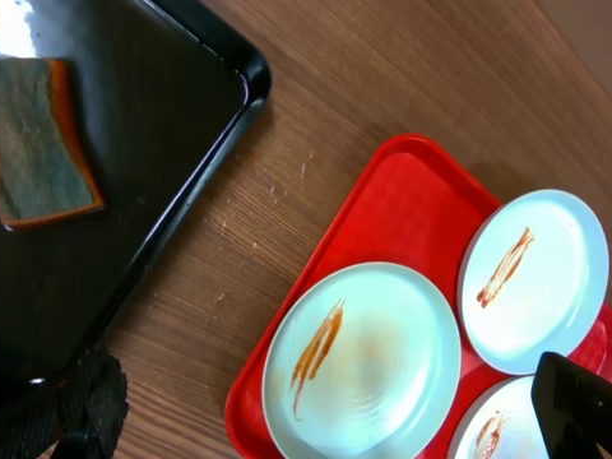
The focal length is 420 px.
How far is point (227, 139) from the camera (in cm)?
29.4
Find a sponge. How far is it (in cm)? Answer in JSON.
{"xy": [28, 153], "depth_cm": 23.2}
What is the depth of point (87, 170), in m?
0.257
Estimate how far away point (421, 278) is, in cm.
35.7
